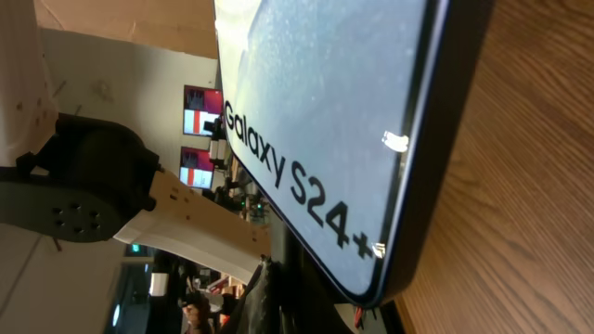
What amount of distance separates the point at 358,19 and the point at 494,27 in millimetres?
345

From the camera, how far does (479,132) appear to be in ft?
1.00

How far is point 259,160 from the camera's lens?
77 mm

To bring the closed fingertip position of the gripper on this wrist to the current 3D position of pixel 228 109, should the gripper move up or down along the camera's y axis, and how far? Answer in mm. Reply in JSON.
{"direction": "up", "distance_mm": 52}

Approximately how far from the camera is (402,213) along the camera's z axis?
0.120ft

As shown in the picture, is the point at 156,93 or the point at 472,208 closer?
the point at 472,208

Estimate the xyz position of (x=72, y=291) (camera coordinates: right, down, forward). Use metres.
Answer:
(-2.252, 1.284, 3.032)

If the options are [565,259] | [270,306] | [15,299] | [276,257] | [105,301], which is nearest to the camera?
[270,306]

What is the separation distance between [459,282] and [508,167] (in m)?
0.13

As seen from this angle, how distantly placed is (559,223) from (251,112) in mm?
267

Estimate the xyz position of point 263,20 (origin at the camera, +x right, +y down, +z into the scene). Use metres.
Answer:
(-0.007, -0.030, 0.063)

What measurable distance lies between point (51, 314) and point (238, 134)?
384.3cm

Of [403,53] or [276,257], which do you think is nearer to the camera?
[403,53]

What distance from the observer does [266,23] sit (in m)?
0.06

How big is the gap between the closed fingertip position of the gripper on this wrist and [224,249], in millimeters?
228

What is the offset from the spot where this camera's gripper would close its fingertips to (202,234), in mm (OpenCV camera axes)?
(-87, 31, 193)

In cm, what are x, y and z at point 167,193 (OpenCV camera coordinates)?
(-11.7, 2.6, 27.7)

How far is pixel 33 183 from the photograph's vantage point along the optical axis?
0.20 m

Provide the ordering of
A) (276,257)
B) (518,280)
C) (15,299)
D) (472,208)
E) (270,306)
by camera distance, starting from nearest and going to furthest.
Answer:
1. (270,306)
2. (276,257)
3. (518,280)
4. (472,208)
5. (15,299)

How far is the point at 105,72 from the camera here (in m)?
3.23

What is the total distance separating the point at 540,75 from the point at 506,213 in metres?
0.12

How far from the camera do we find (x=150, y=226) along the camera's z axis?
0.26 m

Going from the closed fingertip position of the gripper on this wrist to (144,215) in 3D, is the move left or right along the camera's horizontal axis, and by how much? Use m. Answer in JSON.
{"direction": "left", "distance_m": 0.125}

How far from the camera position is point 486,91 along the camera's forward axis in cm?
29.9

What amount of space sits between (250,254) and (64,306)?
143.58 inches

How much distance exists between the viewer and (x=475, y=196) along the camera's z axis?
0.30 m

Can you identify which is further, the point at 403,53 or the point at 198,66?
the point at 198,66
